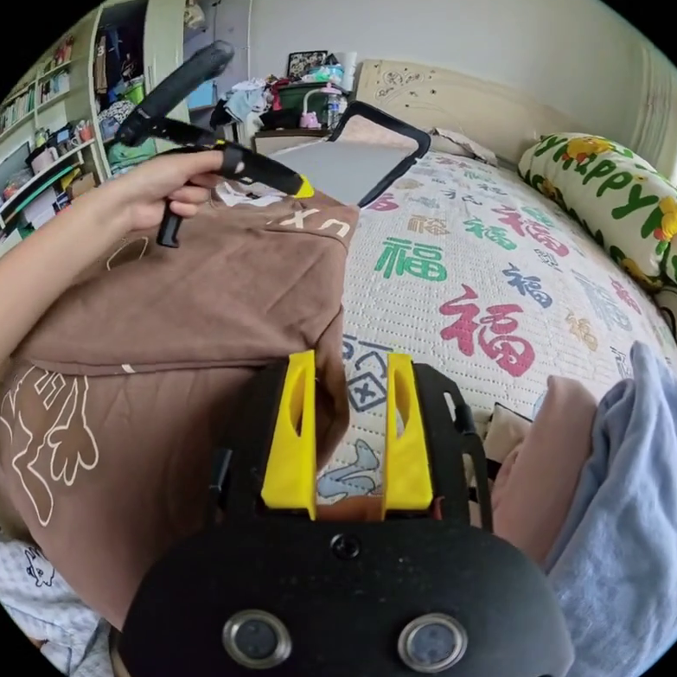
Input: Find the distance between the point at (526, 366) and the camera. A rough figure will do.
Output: Approximately 0.22m.
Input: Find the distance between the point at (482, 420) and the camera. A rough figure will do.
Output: Approximately 0.18m.
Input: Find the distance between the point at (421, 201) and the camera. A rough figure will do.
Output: Approximately 0.50m.
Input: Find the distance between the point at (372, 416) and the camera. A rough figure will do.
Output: Approximately 0.20m.
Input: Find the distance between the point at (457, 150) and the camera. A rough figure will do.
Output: Approximately 1.13m.
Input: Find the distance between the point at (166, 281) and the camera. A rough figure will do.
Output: Approximately 0.26m.
